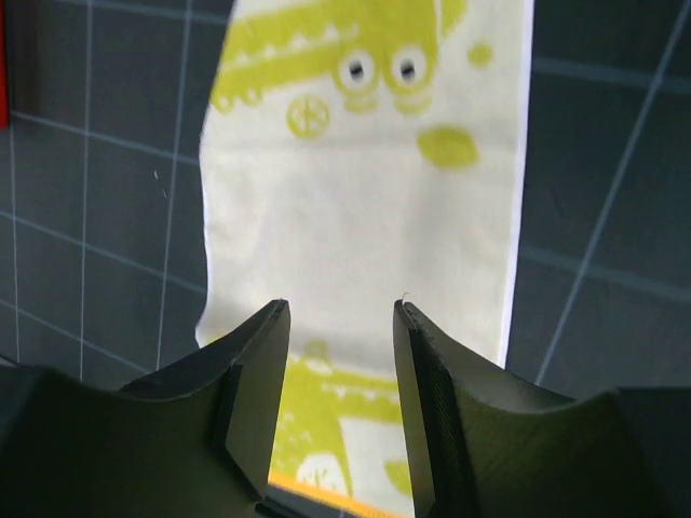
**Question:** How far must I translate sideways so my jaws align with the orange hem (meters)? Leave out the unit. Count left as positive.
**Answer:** 0.01

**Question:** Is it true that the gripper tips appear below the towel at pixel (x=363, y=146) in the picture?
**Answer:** yes

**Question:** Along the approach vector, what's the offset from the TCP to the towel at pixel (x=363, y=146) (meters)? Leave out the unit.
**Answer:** 0.17

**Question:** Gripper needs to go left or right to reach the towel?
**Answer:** right

